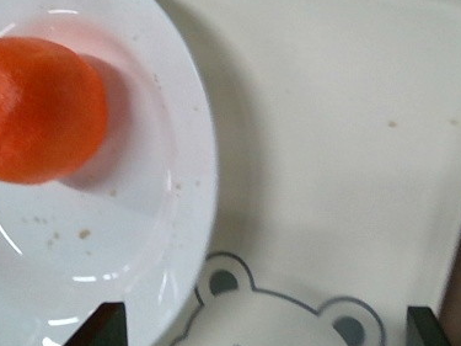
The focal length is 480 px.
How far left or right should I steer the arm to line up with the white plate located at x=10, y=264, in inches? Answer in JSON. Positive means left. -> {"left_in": 6.7}
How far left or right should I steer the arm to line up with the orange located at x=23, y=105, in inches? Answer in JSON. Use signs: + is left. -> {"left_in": 4.5}
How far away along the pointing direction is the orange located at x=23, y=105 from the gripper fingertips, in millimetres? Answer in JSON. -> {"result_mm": 58}
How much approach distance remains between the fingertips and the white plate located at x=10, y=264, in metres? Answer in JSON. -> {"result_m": 0.131}
